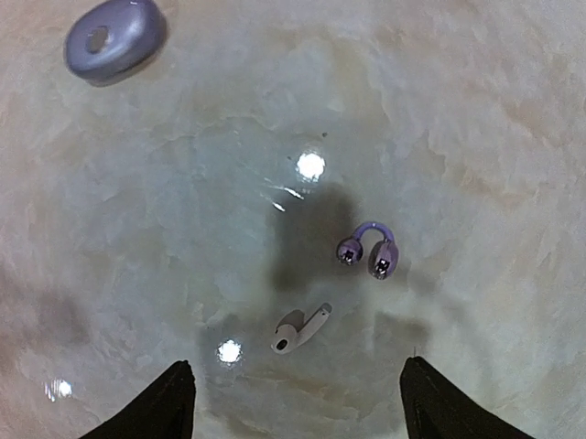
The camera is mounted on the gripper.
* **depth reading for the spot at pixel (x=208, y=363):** 16.2cm.
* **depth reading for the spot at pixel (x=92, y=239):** 16.1cm.
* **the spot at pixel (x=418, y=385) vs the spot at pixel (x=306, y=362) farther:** The spot at pixel (x=306, y=362).
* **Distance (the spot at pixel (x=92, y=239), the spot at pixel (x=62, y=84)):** 10.8cm.
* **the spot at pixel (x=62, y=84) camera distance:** 15.6cm.
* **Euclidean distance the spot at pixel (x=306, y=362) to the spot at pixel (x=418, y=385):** 9.0cm.
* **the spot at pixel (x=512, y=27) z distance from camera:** 13.9cm.
